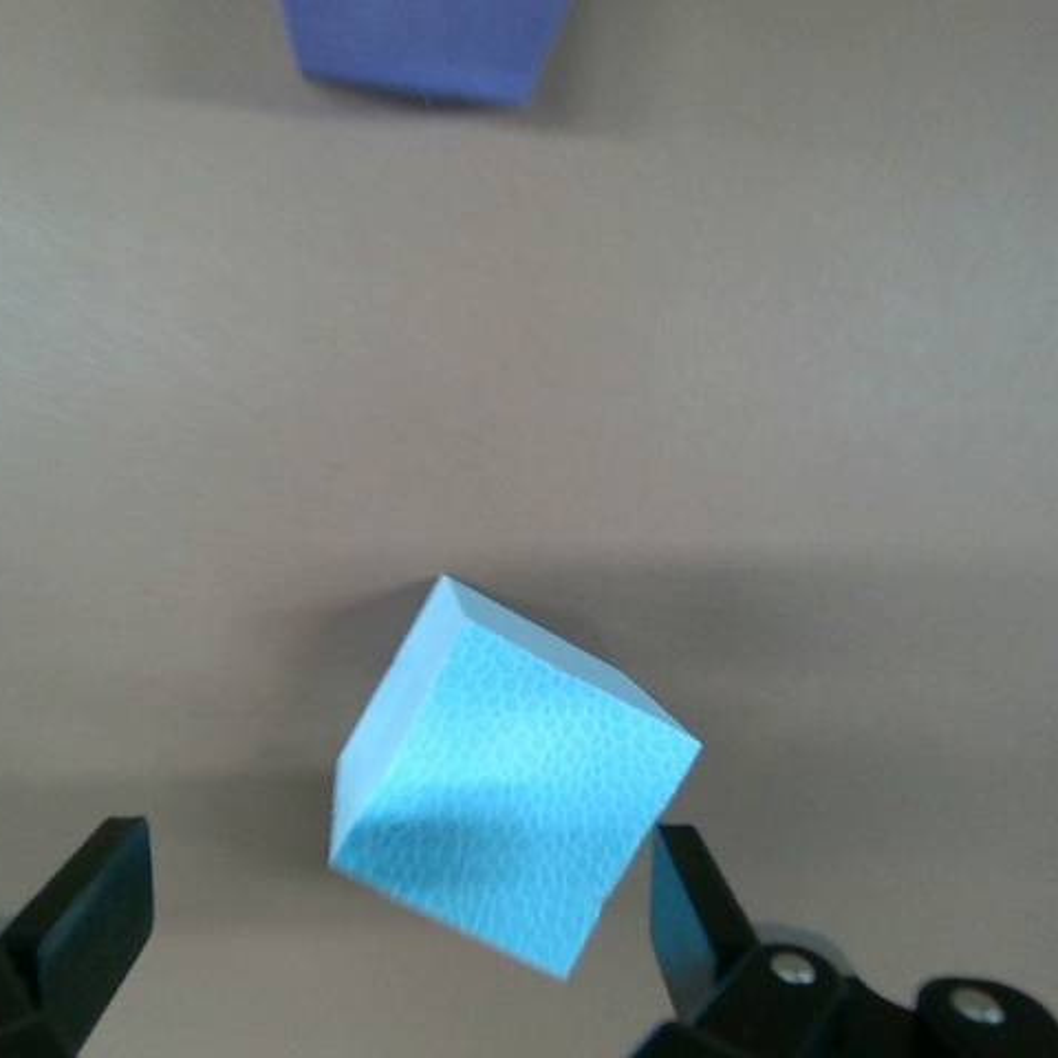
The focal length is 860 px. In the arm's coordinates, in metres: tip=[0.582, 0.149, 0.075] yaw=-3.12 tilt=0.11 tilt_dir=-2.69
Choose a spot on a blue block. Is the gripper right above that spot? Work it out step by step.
Blue block: pixel (439, 49)
Where the gripper would land: (406, 810)
Gap right in the picture ≈ 0.011 m
Gap up in the picture ≈ 0.166 m
Picture right, in the arm's axes = (cos(yaw), sin(yaw)) = (cos(-3.12), sin(-3.12)) = (-1.000, -0.022)
Picture up, in the arm's axes = (-sin(yaw), cos(yaw)) = (0.022, -1.000)
Move = gap right * picture right + gap up * picture up = 0.011 * (-1.000, -0.022) + 0.166 * (0.022, -1.000) = (-0.007, -0.166) m
Goal = tip + move = (0.582, 0.149) + (-0.007, -0.166) = (0.575, -0.017) m
Distance to move = sqrt((-0.007)^2 + (-0.166)^2) = 0.166 m
Lined up (within 0.02 m)? 0.166 >= 0.02, so no
